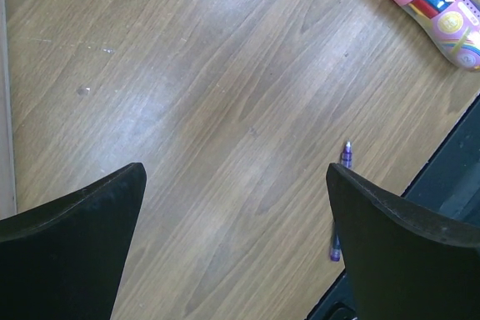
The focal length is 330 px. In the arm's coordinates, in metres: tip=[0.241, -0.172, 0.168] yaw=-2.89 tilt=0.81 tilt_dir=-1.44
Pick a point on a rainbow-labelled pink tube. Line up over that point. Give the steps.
Rainbow-labelled pink tube: at (473, 38)
Going straight down, the gripper lands at: (221, 139)
Offset right in the picture ≈ 0.217 m
Offset up in the picture ≈ 0.088 m
Picture right, in the arm's axes = (cos(yaw), sin(yaw)) = (cos(-2.89), sin(-2.89)) = (-0.969, -0.249)
Picture up, in the arm's axes = (-sin(yaw), cos(yaw)) = (0.249, -0.969)
Move = offset right × picture right + offset up × picture up = 0.217 × (-0.969, -0.249) + 0.088 × (0.249, -0.969) = (-0.188, -0.139) m
Target = tip + move = (0.241, -0.172) + (-0.188, -0.139) = (0.053, -0.311) m
Distance to move = √((-0.188)² + (-0.139)²) = 0.234 m
Lined up already (within 0.02 m)? 0.234 ≥ 0.02, so no
